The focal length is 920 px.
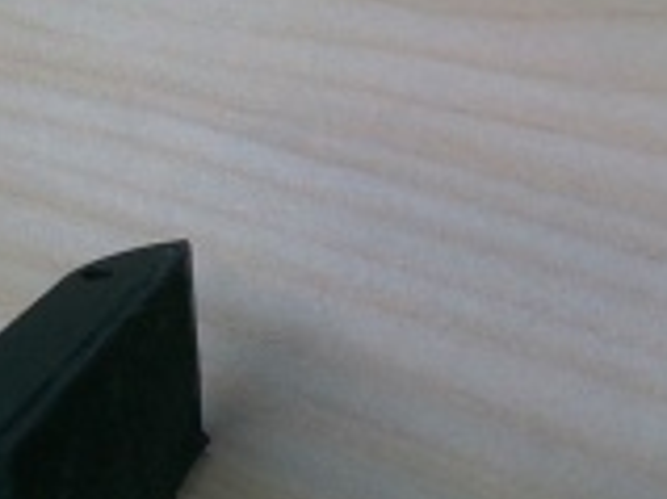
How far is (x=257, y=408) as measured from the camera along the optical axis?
4.16 inches

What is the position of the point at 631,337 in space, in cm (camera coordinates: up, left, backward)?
(-1.0, -3.5, -10.4)

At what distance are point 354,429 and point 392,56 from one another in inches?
2.11

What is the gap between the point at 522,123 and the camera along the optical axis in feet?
0.392

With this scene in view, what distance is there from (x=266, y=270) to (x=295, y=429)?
0.021m

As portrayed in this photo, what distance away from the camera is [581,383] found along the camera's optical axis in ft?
0.335

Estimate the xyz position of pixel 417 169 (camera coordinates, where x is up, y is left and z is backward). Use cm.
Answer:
(1.0, -1.1, -11.8)

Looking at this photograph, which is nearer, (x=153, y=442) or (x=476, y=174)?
(x=153, y=442)

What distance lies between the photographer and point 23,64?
134 millimetres

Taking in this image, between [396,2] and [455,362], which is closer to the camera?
[455,362]

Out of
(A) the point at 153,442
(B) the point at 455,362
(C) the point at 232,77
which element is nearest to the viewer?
(A) the point at 153,442

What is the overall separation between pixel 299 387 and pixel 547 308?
0.100 ft

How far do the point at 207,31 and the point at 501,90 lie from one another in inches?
1.70

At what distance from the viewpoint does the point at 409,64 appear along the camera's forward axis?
0.415 feet

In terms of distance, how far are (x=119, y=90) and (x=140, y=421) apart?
6.4 centimetres

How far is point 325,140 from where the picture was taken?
12.2 cm

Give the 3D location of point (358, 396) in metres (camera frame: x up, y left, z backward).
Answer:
(-0.017, -0.003, -0.105)

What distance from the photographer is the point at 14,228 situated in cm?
12.1

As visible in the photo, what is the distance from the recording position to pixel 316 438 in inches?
4.07

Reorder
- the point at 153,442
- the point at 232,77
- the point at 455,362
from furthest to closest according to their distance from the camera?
the point at 232,77 > the point at 455,362 > the point at 153,442

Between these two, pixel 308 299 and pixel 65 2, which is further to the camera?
pixel 65 2

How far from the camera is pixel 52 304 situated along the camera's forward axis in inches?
3.09
